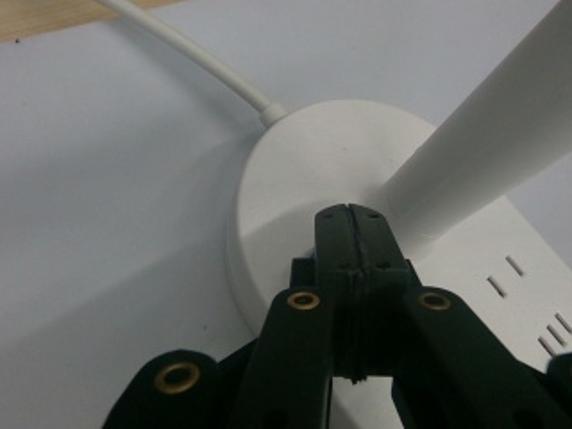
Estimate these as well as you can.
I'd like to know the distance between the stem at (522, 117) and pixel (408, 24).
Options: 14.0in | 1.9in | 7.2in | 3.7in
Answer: 7.2in
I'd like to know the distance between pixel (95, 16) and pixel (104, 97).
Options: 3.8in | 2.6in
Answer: 2.6in
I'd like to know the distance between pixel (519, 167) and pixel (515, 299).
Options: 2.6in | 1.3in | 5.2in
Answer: 2.6in
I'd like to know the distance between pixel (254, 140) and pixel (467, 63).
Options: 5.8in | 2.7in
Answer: 5.8in
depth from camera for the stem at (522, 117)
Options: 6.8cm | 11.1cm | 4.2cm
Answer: 6.8cm
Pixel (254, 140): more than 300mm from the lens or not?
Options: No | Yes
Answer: No
